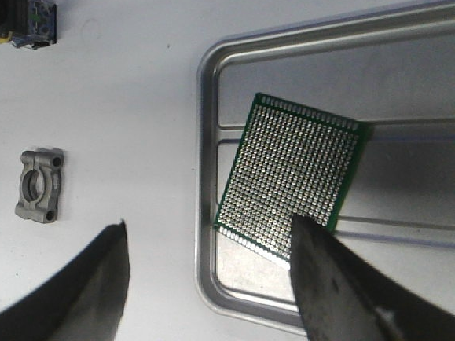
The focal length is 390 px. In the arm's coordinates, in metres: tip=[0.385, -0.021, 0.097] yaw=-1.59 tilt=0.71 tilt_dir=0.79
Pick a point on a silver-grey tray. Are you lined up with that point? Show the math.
Silver-grey tray: at (207, 121)
Spot straight below the gripper: (308, 222)
Gap right in the image ~ -0.054 m
Gap up in the image ~ 0.057 m
Image right, in the arm's axes = (cos(yaw), sin(yaw)) = (cos(-1.59), sin(-1.59)) = (-0.019, -1.000)
Image up, in the arm's axes = (-sin(yaw), cos(yaw)) = (1.000, -0.019)
Move = gap right * image right + gap up * image up = -0.054 * (-0.019, -1.000) + 0.057 * (1.000, -0.019) = (0.058, 0.053) m
Goal = tip + move = (0.385, -0.021) + (0.058, 0.053) = (0.443, 0.032) m
Length of the move = sqrt(0.058**2 + 0.053**2) = 0.079 m
Lined up (within 0.02 m)? 0.079 >= 0.02, so no
